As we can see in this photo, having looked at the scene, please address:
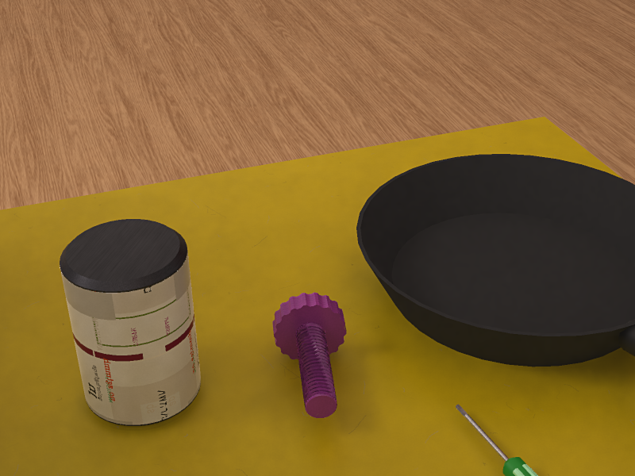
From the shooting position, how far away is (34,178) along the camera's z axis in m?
2.093

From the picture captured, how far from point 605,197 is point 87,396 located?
42.6 centimetres

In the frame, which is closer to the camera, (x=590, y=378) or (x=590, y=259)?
(x=590, y=378)

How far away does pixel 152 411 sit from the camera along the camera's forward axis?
575 mm

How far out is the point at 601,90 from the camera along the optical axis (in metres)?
2.448

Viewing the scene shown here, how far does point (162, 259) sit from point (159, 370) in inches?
2.71

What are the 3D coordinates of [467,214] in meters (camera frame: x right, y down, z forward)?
(0.124, -0.019, 0.780)

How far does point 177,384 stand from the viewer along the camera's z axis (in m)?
0.576

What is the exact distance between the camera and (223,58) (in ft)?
8.732

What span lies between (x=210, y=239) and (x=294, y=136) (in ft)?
4.944

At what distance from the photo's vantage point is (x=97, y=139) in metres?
2.249

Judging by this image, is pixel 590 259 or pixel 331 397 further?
pixel 590 259

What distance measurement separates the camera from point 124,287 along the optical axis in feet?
1.720

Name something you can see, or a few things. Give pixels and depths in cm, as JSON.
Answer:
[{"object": "can", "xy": [132, 320], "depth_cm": 53.6}, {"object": "bolt", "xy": [310, 341], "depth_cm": 60.0}, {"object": "pan", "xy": [508, 256], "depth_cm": 72.9}]

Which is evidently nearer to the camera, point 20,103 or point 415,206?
point 415,206

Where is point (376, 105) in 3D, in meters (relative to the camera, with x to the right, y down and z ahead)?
(0.149, -0.334, 2.387)

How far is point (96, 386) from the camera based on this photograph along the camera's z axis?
0.570 m

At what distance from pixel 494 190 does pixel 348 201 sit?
12.3cm
